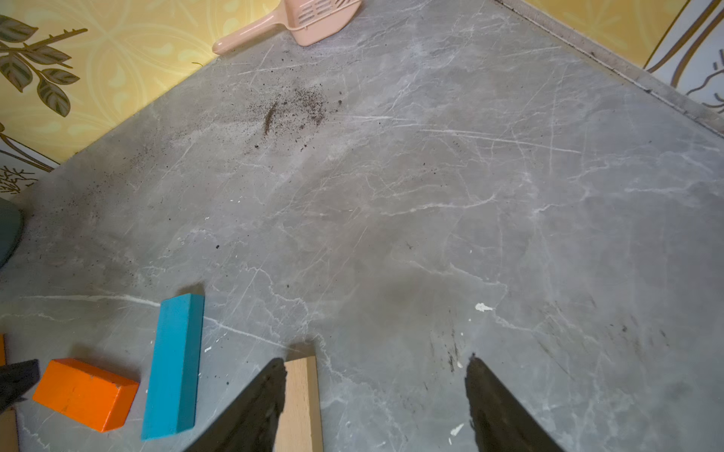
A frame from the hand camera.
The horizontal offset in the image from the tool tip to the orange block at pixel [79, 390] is 23 centimeters to the left.
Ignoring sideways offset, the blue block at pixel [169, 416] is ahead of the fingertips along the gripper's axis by 4 centimeters.
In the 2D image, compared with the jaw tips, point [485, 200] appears higher.
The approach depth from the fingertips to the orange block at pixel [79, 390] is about 6 centimeters.
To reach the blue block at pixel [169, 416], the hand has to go left.
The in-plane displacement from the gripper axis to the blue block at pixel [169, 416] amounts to 14 centimeters to the left and 10 centimeters down.
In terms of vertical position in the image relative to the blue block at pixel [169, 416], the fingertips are further up.
